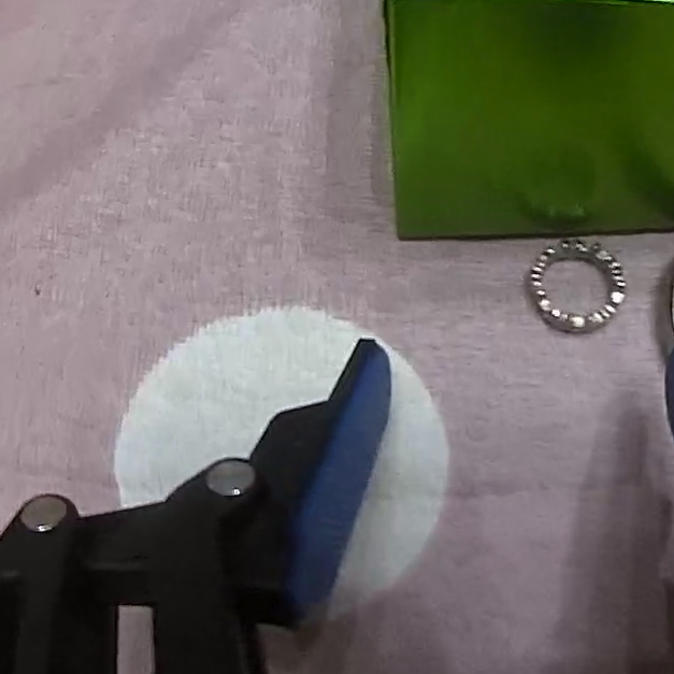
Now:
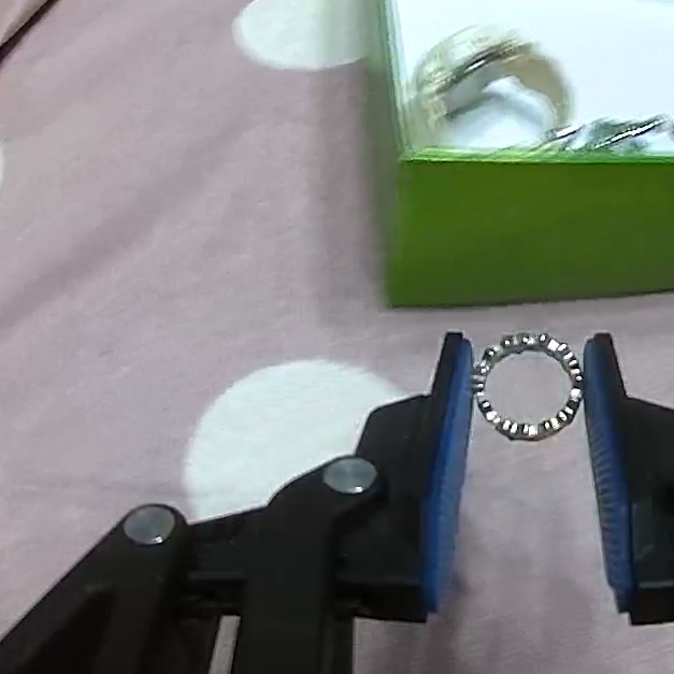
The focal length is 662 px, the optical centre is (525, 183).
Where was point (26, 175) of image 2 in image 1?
out of view
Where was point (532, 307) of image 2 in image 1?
[602, 241]
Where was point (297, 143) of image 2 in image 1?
[303, 28]
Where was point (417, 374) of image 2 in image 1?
[433, 332]
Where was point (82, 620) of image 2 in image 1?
on the gripper
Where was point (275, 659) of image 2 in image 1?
on the gripper
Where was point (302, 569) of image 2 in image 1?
on the gripper
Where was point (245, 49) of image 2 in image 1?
out of view
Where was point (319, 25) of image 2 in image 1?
out of view
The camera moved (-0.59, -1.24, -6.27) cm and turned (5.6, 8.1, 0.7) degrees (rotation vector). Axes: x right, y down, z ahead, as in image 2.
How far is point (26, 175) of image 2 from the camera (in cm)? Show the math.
Match in image 1: out of view, so can't triangulate
Depth ≈ 20.0 cm
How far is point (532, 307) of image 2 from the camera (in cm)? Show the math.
Match in image 1: (602, 241)
Lens distortion: small
With the camera's turn undone = (602, 241) rotated by (-5.6, -8.1, -0.7) degrees = (509, 306)
Parallax in x = 509 − 532 = -23 px
Pixels from centre = 509 − 525 = -16 px
Depth = (focal length × move right − pixels from centre × move ahead) ÷ parallax = (662 × (-0.59) − (-16) × (-6.27)) ÷ (-23) = (-390.58 − 100.32) ÷ (-23) = -490.9 ÷ (-23) = 21.3 cm
